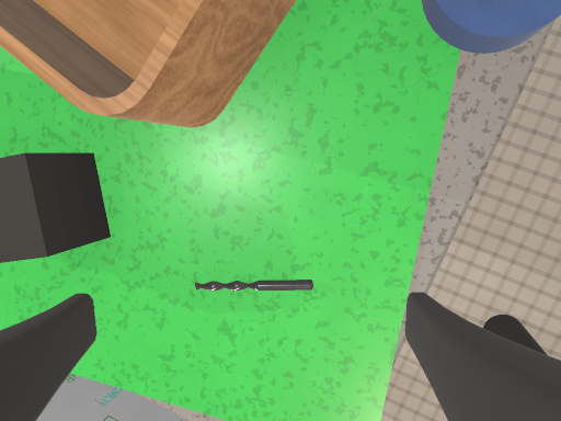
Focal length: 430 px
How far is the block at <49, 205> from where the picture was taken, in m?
0.187 meters
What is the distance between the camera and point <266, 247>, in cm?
20.6 centimeters
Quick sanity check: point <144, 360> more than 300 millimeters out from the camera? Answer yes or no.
no
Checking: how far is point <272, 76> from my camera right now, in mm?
194 millimeters
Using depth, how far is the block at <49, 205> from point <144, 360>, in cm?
9.7 centimeters
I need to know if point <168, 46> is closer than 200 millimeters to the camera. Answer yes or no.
yes
